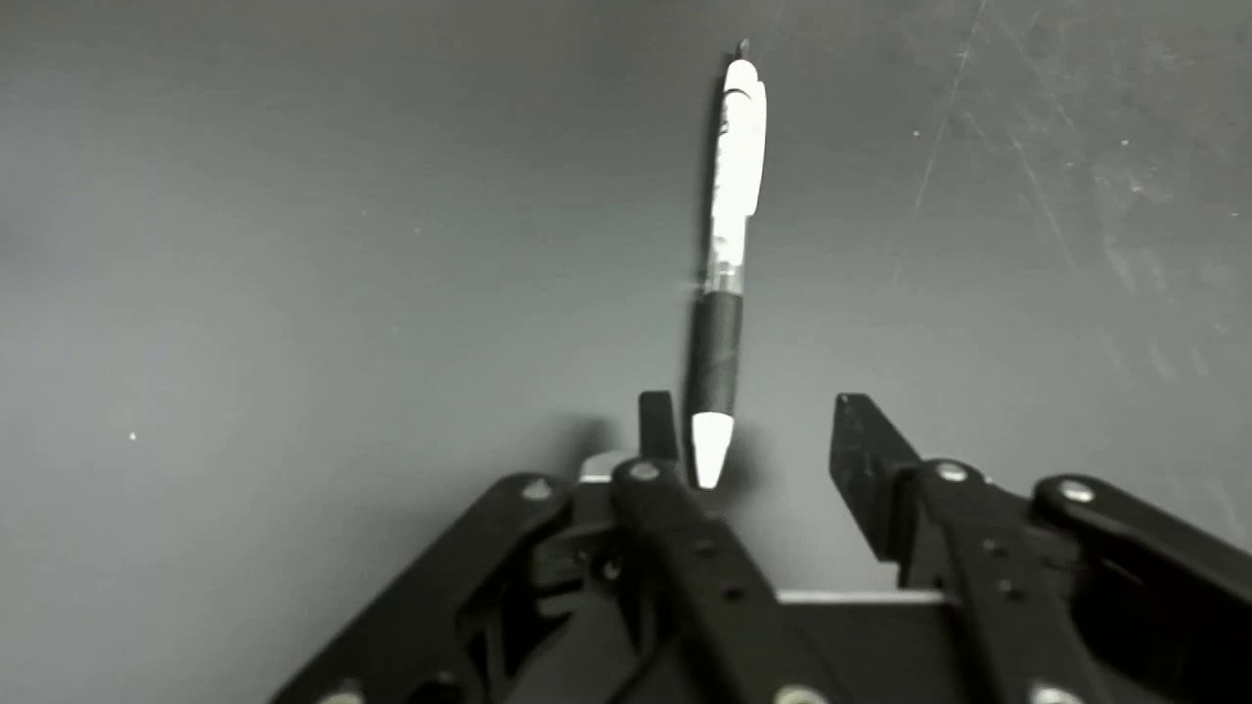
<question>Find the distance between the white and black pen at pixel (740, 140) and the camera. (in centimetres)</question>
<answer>21.7 centimetres or so.</answer>
